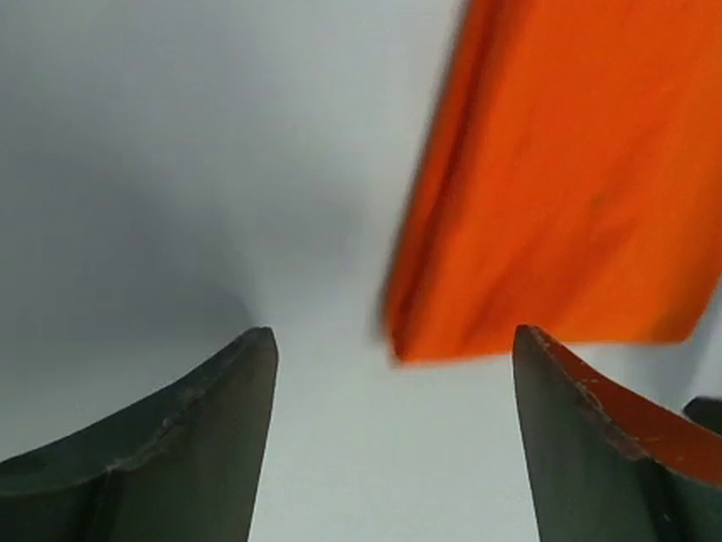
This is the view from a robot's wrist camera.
farther target (pixel column 401, row 17, pixel column 76, row 100):
pixel column 401, row 17
pixel column 616, row 155 z-depth (mm):
221
point-to-point distance pixel column 291, row 408–pixel column 616, row 155 (mm):
139
